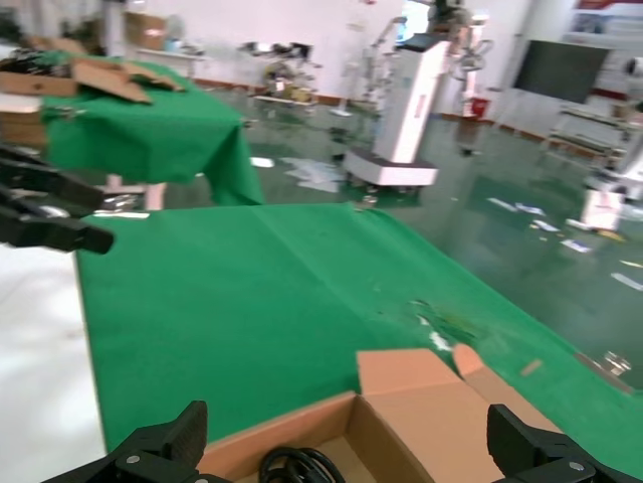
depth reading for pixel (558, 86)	5.27m
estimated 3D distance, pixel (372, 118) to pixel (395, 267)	5.04m
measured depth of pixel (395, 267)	0.67m
